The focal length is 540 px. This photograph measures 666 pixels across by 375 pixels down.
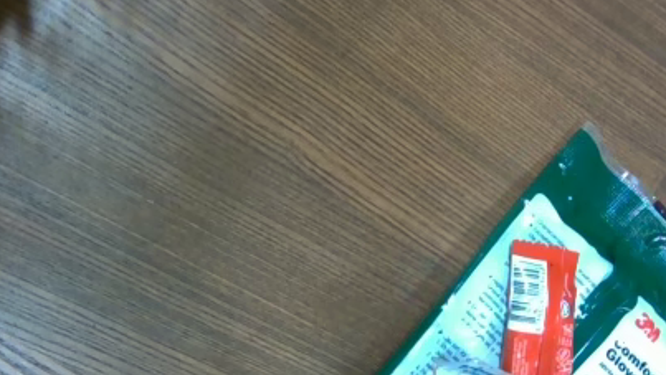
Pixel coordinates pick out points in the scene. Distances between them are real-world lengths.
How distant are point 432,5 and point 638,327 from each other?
0.180m

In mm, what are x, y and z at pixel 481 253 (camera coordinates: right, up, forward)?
(67, -30, 241)

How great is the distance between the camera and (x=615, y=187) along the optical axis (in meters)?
0.259

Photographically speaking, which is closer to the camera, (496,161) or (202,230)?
(202,230)

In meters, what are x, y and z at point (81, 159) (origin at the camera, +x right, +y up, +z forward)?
(-0.100, 0.011, 0.216)

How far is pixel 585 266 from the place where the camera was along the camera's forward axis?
246mm

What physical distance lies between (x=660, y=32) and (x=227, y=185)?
22.7 centimetres

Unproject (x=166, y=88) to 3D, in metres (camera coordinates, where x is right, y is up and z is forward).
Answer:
(-0.068, 0.040, 0.224)

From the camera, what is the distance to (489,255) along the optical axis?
0.776 feet

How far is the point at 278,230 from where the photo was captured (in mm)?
229

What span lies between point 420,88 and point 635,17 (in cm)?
12.0

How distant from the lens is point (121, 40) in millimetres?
222

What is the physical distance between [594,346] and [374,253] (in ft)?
0.368

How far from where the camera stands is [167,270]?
0.220 metres

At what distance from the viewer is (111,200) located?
217 millimetres

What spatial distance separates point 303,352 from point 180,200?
0.083m

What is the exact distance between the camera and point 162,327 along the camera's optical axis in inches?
8.59

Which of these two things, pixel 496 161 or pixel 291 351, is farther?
pixel 496 161

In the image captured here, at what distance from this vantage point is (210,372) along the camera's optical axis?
22.1cm

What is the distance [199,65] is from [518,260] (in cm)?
15.8
